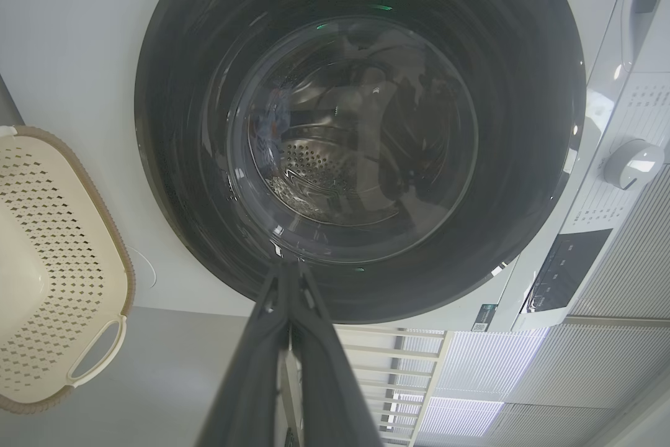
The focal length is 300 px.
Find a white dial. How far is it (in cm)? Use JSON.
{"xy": [633, 168], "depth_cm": 29.6}
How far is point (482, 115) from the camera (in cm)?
29.4
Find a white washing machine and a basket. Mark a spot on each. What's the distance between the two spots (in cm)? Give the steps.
White washing machine: at (89, 84), depth ≈ 33.6 cm
Basket: at (17, 281), depth ≈ 39.9 cm
Gap in the image plane ≈ 27.8 cm
Depth gap = 39.9 - 33.6 = 6.3 cm
Straight-line distance = √(gap in the image plane² + depth gap²) = √(27.8² + 6.3²) = 28.5 cm
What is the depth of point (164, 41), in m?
0.273
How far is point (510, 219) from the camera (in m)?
0.315
